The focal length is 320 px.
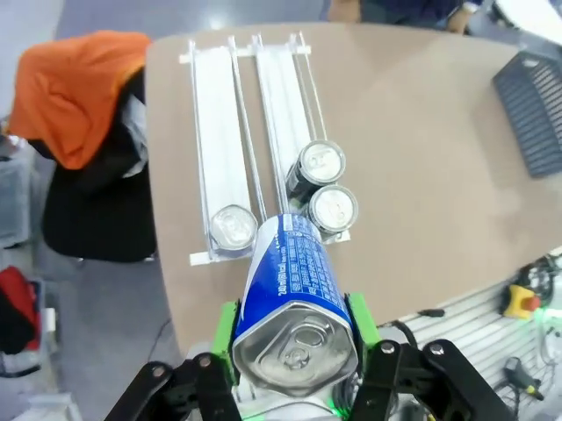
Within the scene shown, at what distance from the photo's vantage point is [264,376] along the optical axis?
0.122 m

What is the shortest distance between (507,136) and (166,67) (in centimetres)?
75.5

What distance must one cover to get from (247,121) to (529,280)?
2.693ft

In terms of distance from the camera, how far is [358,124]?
21.36 inches

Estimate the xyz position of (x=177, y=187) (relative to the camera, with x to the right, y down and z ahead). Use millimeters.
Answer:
(-173, -63, 477)

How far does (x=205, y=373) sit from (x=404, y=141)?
21.96 inches

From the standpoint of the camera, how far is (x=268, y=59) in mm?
535

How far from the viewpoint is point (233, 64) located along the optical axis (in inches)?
20.59

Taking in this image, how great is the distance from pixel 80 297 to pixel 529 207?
1.697 m

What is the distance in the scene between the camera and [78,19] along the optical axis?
55.06 inches

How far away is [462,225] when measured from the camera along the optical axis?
54.5 centimetres

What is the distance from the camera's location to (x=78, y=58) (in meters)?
0.656

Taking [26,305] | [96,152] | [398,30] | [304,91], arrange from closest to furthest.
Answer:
[304,91] → [398,30] → [96,152] → [26,305]

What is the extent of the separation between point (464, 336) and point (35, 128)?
4.366 ft

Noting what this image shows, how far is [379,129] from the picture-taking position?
54.8 cm

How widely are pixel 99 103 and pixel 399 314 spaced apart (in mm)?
962

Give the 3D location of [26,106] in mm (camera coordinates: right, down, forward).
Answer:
(-774, -358, 664)

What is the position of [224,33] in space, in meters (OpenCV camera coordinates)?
(-0.123, -0.377, 0.532)

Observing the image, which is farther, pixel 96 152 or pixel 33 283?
pixel 33 283

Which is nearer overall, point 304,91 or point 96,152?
point 304,91

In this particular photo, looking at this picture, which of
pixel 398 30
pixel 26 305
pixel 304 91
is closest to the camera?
pixel 304 91

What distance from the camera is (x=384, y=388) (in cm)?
8.4
